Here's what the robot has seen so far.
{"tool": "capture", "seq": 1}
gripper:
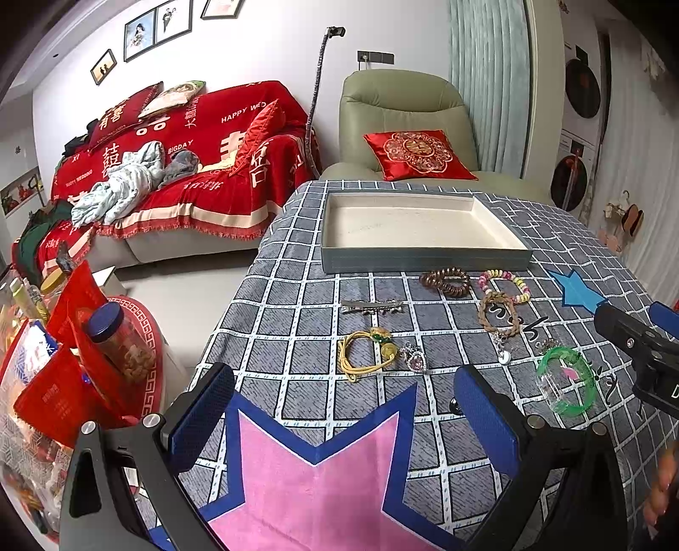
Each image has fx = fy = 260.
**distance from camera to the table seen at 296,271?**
0.320 m.

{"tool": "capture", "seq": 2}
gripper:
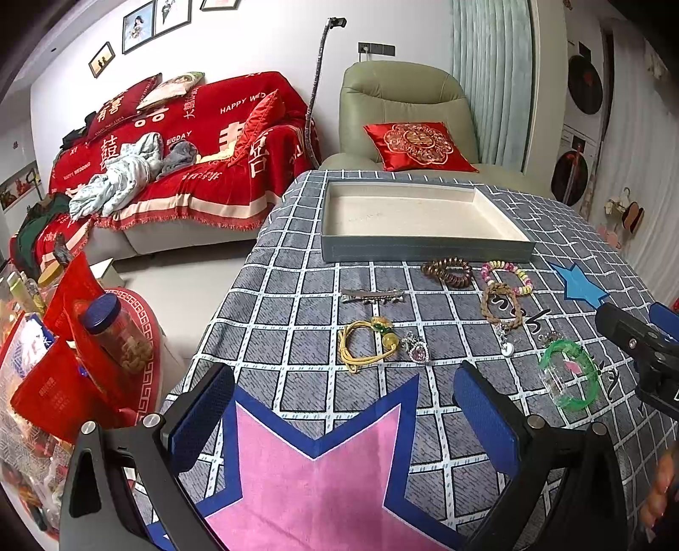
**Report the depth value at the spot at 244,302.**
0.251 m.

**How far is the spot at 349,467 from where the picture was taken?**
0.141 m.

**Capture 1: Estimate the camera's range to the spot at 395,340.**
0.231 m.

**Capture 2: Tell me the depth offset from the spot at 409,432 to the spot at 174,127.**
1.013 m.

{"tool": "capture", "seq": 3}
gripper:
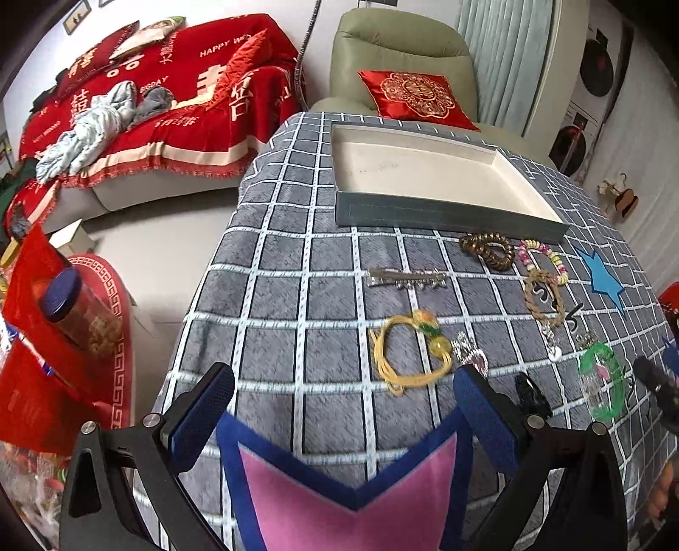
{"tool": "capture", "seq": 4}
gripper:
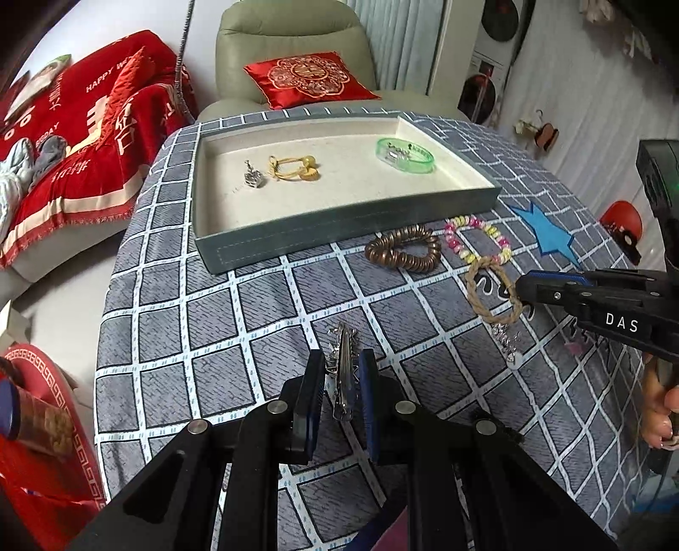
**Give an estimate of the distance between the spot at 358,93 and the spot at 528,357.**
0.999 m.

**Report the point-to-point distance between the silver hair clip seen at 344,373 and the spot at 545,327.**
0.175 m.

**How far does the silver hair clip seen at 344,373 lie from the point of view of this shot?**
0.124 m.

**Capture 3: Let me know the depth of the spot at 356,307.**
0.179 m.

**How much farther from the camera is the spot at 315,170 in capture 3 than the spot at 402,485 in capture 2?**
0.166 m.

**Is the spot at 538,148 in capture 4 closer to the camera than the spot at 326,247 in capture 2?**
Nope.

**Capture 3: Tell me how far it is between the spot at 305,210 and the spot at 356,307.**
0.115 m.

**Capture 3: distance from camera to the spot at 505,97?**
0.865 m.

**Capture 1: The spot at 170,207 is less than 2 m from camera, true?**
Yep.

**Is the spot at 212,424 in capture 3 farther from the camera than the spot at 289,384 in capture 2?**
Nope.

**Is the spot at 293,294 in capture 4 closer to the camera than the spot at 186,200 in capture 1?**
Yep.

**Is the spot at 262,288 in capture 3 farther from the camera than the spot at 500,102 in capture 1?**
Nope.

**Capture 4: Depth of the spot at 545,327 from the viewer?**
0.169 m.

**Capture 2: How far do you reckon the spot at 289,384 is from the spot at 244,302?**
0.104 m.

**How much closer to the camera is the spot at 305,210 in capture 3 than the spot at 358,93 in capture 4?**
0.535 m.

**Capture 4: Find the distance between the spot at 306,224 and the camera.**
0.169 m.

